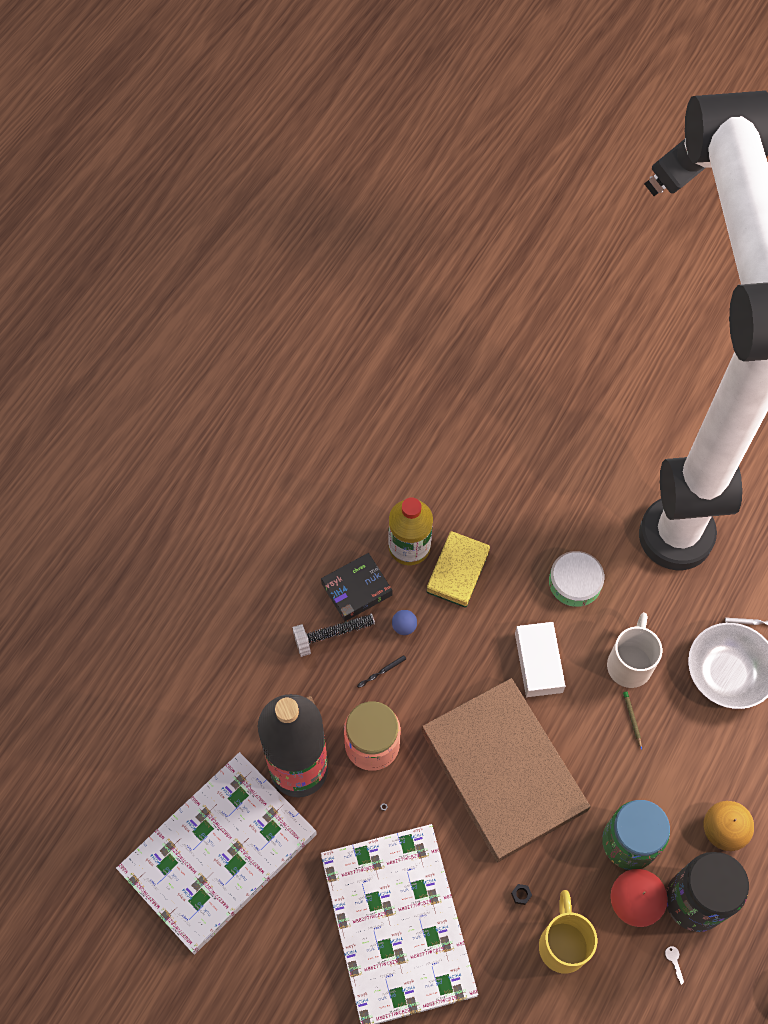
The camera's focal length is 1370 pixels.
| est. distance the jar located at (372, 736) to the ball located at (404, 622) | 0.21 metres. |
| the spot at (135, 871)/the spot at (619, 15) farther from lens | The spot at (619, 15). |
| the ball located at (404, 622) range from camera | 2.12 metres. |
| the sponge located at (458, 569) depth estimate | 2.17 metres. |
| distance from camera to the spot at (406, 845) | 1.99 metres. |
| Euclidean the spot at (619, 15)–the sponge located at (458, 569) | 1.24 metres. |
